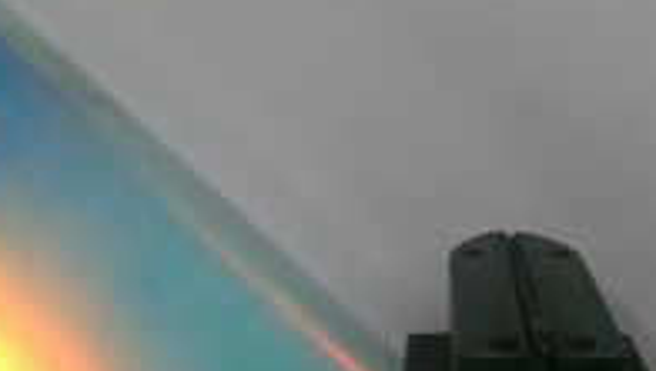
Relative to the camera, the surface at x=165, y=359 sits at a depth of 117 mm.
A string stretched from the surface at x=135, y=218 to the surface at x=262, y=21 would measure 44 mm.
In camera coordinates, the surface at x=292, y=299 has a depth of 119 mm.
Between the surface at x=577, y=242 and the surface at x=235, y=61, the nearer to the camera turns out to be the surface at x=577, y=242.
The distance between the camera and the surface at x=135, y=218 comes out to 128 mm.
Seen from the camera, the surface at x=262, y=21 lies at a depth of 144 mm.
